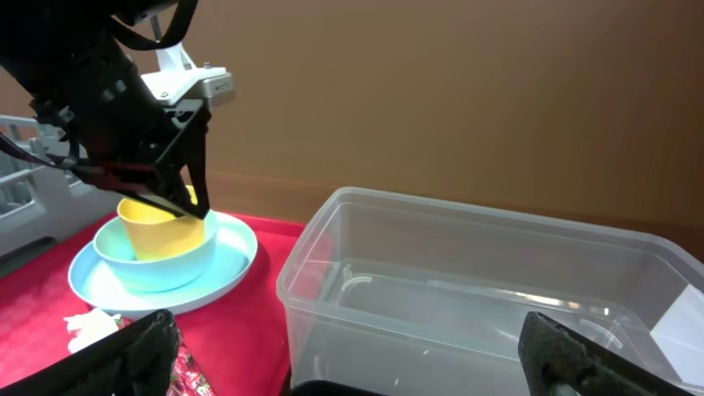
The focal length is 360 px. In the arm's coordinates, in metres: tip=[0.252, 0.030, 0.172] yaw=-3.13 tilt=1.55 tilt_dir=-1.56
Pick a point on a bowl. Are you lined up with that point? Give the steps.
Bowl: at (145, 275)
Where the gripper would land if lowered straight down: below the picture
Error right in the picture ~ -0.178 m
Error up in the picture ~ 0.189 m
Picture right, in the arm's axes = (cos(yaw), sin(yaw)) = (cos(-3.13), sin(-3.13)) = (-1.000, -0.012)
Picture up, in the arm's axes = (-sin(yaw), cos(yaw)) = (0.012, -1.000)
Move = error right * picture right + error up * picture up = -0.178 * (-1.000, -0.012) + 0.189 * (0.012, -1.000) = (0.180, -0.187) m
Goal = tip + move = (0.252, 0.030) + (0.180, -0.187) = (0.432, -0.157) m
Length of the move = sqrt(0.180**2 + (-0.187)**2) = 0.260 m
Lined up (within 0.02 m)? 0.260 >= 0.02, so no
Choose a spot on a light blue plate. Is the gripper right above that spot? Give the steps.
Light blue plate: at (96, 286)
Where the gripper would land if lowered straight down: below the picture
Error right in the picture ~ -0.239 m
Error up in the picture ~ 0.203 m
Picture right, in the arm's axes = (cos(yaw), sin(yaw)) = (cos(-3.13), sin(-3.13)) = (-1.000, -0.012)
Picture up, in the arm's axes = (-sin(yaw), cos(yaw)) = (0.012, -1.000)
Move = error right * picture right + error up * picture up = -0.239 * (-1.000, -0.012) + 0.203 * (0.012, -1.000) = (0.241, -0.200) m
Goal = tip + move = (0.252, 0.030) + (0.241, -0.200) = (0.493, -0.170) m
Length of the move = sqrt(0.241**2 + (-0.200)**2) = 0.313 m
Lined up (within 0.02 m)? 0.313 >= 0.02, so no
